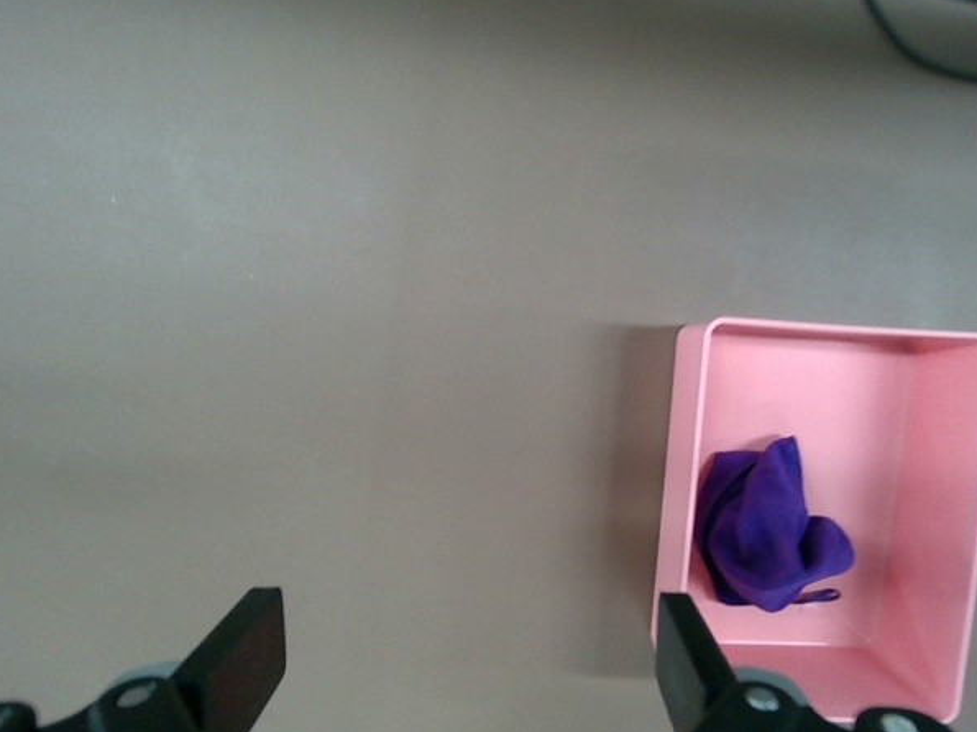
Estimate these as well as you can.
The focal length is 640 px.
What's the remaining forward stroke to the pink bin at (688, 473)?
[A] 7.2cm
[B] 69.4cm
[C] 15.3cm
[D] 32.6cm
D
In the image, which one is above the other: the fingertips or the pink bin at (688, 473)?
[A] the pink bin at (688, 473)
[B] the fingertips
A
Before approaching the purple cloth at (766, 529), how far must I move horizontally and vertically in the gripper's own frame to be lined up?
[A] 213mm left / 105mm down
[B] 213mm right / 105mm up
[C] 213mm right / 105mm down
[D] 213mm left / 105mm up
C
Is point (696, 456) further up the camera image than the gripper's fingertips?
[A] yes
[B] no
A
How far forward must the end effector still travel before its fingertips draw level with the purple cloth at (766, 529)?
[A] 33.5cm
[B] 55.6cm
A
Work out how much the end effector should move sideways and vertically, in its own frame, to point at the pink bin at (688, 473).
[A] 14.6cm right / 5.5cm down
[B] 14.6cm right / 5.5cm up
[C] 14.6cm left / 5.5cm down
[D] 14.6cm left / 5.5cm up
A
